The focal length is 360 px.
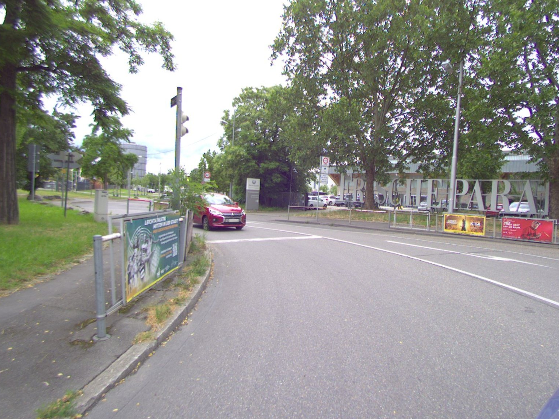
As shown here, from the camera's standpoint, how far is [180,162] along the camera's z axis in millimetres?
8052

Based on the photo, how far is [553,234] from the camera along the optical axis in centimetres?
1467

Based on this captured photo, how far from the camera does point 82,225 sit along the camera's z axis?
34.5ft

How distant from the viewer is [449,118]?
25.9m

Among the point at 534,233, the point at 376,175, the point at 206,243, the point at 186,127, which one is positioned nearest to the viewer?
the point at 186,127

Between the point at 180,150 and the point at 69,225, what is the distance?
16.9ft

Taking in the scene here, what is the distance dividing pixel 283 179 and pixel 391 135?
1585cm

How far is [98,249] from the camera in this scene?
11.5ft

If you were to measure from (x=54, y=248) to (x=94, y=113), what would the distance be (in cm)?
554

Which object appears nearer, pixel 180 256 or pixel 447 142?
pixel 180 256

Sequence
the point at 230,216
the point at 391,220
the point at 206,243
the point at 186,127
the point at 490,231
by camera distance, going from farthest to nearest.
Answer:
the point at 391,220 → the point at 490,231 → the point at 230,216 → the point at 206,243 → the point at 186,127

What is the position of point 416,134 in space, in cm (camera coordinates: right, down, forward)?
(1149, -605, 3025)

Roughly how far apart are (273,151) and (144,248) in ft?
112

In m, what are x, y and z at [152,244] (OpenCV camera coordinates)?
(-1.67, 0.45, 4.80)

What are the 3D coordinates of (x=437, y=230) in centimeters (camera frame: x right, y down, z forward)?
(806, 100, 1844)

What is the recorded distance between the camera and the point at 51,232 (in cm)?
883

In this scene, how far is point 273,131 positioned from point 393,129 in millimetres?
15130

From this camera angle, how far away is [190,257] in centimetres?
740

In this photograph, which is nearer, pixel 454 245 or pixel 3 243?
pixel 3 243

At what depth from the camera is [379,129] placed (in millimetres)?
25642

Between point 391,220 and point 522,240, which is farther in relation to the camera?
point 391,220

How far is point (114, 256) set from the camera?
383 centimetres

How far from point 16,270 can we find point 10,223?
19.9 feet
